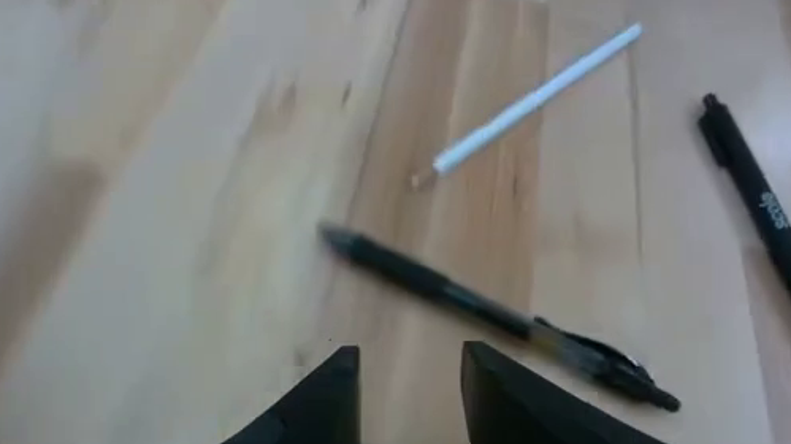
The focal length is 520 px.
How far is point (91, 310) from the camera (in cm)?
18.4
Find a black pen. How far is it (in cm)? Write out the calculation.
Pixel: (598, 359)
Endpoints: (322, 227), (679, 401)
Apparent size = √((679 − 322)² + (401 − 227)²) = 397 px
Real size ≈ 14.2 cm
Depth = focal length × real size ÷ apparent size = 520 × 14.2 ÷ 397 = 18.6 cm
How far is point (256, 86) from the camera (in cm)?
24.5
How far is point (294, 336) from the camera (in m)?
0.18
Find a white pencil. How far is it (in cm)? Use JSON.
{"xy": [477, 138], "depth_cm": 23.1}
